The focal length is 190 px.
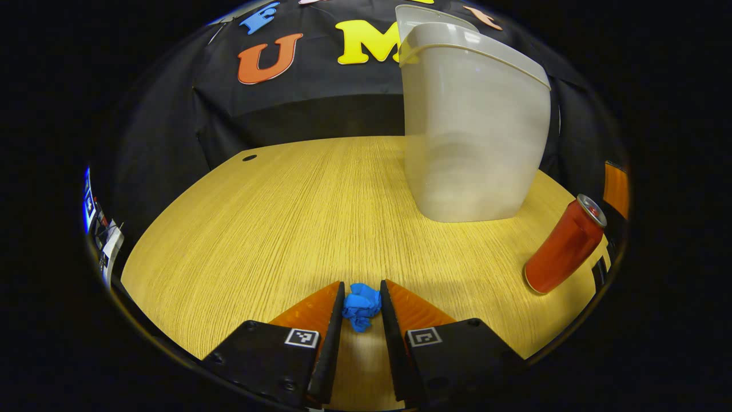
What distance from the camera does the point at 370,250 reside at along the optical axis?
0.183 meters

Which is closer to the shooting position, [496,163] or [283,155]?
[496,163]

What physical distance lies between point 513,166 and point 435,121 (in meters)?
0.111

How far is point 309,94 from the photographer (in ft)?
1.534

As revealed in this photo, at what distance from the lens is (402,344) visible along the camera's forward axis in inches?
2.45

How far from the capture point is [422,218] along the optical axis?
0.223m

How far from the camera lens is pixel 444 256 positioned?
6.70 inches

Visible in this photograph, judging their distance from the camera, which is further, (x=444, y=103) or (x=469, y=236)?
(x=469, y=236)

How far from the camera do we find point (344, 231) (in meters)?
0.207

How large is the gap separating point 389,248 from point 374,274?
0.039 meters

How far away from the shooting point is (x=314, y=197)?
26.8 cm

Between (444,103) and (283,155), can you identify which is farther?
(283,155)

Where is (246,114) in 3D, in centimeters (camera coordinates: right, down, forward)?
(-42.7, -40.0, 47.4)

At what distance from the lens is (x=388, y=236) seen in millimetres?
200

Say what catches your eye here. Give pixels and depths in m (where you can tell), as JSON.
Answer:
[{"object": "red pop can", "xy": [565, 245]}, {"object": "wooden desktop", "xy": [286, 217], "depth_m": 0.230}, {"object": "white bin", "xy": [474, 126], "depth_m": 0.130}, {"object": "blue crumpled paper", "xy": [361, 302], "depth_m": 0.116}]

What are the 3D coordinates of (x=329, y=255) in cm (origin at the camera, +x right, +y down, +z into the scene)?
(-3.5, 5.1, 17.9)

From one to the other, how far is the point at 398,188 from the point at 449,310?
0.693ft

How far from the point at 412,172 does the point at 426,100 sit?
129 millimetres
